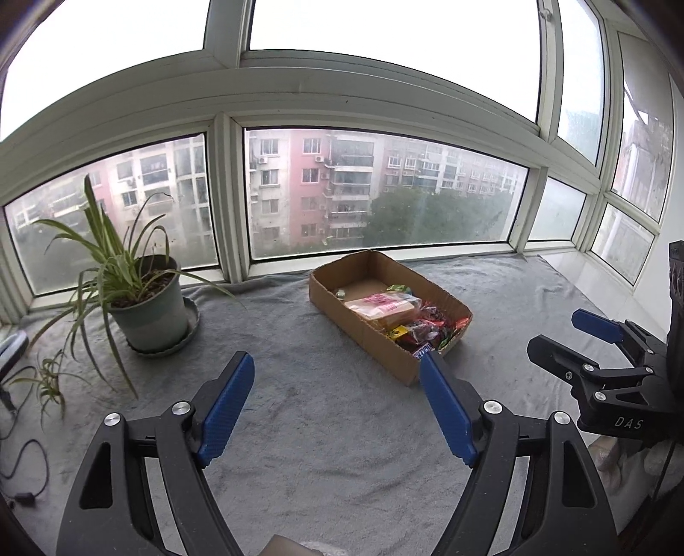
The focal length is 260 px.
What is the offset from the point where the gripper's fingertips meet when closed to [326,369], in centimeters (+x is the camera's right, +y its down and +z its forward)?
(-1.5, 8.9, 24.2)

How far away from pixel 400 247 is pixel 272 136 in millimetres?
413

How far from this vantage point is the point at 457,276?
0.611 metres

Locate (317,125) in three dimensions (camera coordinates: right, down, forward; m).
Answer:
(-0.036, -0.294, 0.422)

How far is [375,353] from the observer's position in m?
0.386

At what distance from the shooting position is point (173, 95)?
265mm

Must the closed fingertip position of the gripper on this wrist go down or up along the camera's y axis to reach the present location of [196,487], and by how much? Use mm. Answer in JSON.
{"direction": "down", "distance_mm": 17}

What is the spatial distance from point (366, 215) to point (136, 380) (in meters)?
0.563

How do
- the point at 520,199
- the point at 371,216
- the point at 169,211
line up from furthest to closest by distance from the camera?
the point at 520,199 → the point at 371,216 → the point at 169,211

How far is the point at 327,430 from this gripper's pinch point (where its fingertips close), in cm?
21.9

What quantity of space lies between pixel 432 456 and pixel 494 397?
0.149 m

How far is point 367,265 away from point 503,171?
20.56 inches

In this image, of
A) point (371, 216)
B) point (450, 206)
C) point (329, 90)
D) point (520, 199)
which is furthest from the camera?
point (520, 199)

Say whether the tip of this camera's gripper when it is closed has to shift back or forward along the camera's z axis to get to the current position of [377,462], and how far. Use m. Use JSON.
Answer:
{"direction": "forward", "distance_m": 0.126}

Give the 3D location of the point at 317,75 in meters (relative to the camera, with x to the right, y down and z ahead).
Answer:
(-0.031, -0.331, 0.319)

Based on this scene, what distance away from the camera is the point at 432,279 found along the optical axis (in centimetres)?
59.2

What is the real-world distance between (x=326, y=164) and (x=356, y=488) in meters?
0.534

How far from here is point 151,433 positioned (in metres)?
0.061

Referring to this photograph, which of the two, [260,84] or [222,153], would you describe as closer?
[260,84]

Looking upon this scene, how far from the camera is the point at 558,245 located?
0.892 metres

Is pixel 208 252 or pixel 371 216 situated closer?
pixel 208 252

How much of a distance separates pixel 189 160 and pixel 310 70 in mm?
265

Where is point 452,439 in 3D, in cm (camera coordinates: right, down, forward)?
(4.1, 5.5, 7.5)

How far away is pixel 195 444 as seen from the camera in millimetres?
62

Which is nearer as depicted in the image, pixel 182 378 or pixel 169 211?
pixel 182 378

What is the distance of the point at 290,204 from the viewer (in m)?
0.512

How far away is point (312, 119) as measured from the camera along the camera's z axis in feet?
1.271
